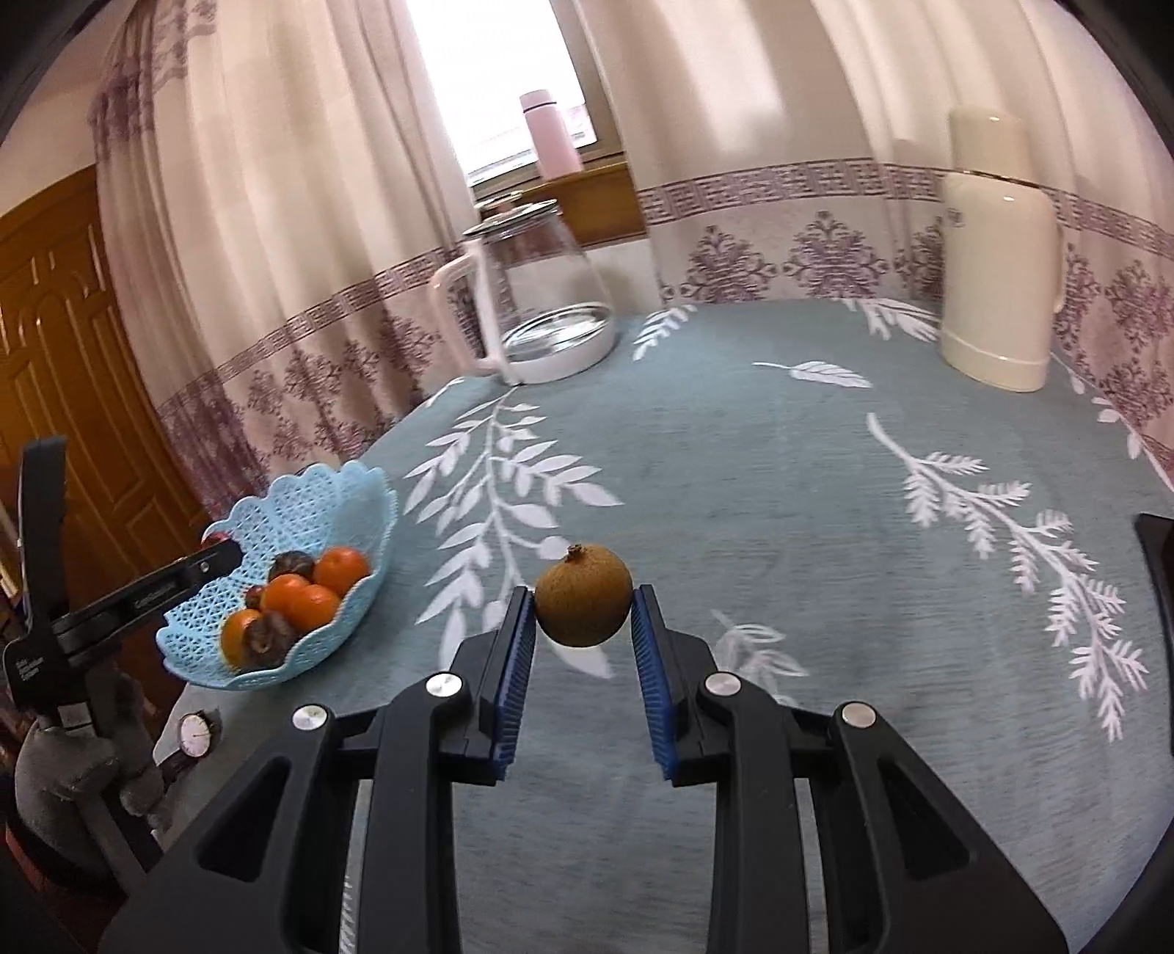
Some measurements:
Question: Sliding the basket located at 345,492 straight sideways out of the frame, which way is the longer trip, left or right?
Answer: Right.

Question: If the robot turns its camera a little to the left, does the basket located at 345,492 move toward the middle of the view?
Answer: Yes.

